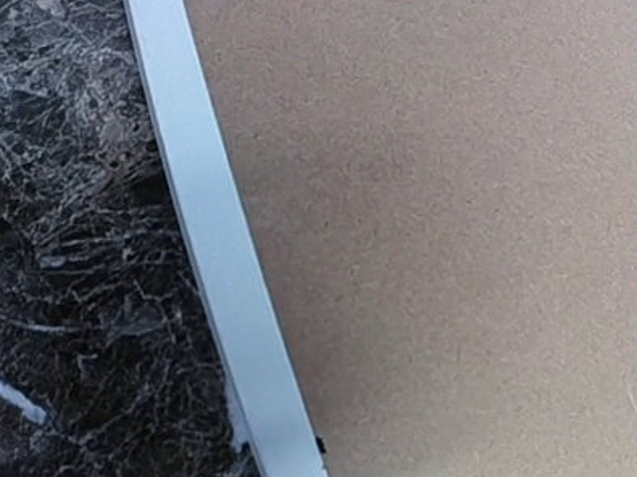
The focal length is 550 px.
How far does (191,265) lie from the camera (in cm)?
14.7

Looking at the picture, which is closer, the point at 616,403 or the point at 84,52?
the point at 84,52

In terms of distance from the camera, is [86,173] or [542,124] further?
[542,124]

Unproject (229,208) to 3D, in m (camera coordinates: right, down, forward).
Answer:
(-0.024, -0.008, 0.150)

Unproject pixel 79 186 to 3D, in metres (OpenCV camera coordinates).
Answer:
(-0.065, -0.015, 0.143)

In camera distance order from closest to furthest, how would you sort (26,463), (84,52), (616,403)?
(26,463) < (84,52) < (616,403)

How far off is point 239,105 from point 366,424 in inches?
3.84

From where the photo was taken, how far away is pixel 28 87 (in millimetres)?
143

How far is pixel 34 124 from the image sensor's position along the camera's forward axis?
0.465ft

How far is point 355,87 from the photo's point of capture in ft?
0.559

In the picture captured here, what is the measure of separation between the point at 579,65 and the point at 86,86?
185 millimetres

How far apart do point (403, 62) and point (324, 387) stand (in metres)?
0.109

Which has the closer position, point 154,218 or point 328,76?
point 154,218

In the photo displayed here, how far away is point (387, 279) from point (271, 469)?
6.3 centimetres

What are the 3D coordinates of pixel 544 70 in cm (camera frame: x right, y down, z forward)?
(8.7, -6.7, 19.7)

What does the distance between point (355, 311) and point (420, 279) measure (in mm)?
23

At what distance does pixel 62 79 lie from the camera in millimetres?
146

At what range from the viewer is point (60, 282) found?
13.7cm

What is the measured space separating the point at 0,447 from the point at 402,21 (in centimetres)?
18.2

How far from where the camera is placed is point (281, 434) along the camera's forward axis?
14.1cm

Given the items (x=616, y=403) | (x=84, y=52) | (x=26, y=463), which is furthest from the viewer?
(x=616, y=403)

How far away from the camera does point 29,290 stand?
134 millimetres

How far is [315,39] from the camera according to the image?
0.170 meters
